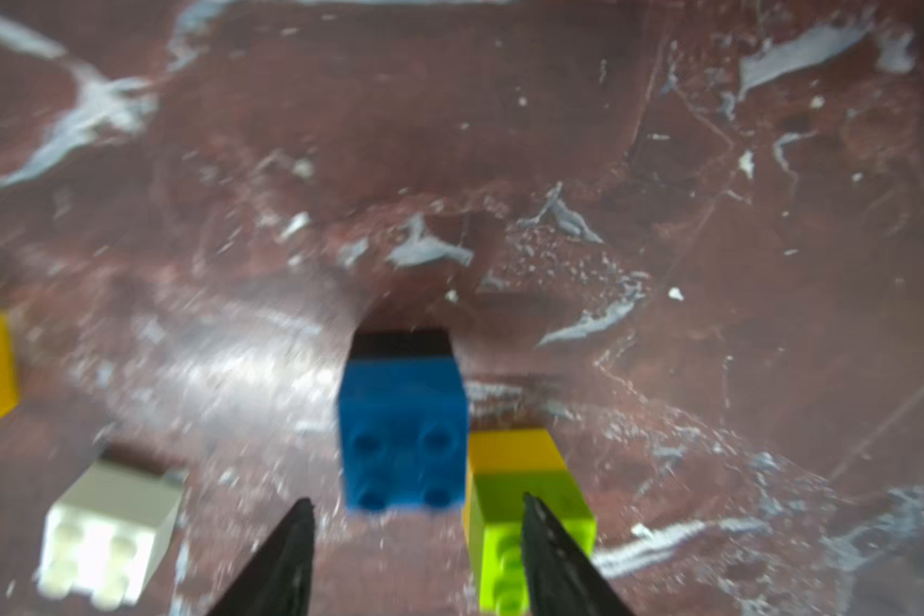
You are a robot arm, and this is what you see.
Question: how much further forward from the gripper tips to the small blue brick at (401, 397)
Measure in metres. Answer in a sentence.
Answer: The along-axis distance from the fingertips to the small blue brick at (401, 397) works out to 0.008 metres.

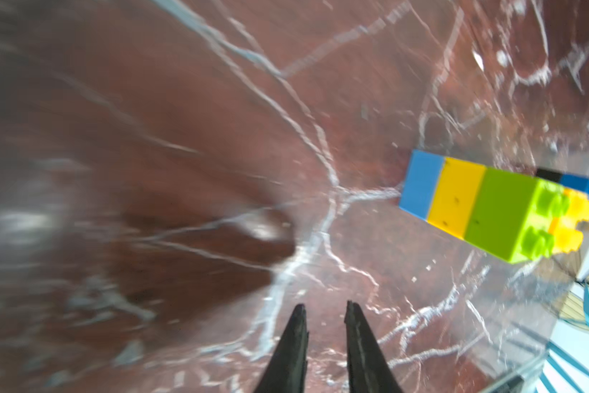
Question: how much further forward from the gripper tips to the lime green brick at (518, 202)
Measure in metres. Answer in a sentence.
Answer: The along-axis distance from the fingertips to the lime green brick at (518, 202) works out to 0.015 metres.

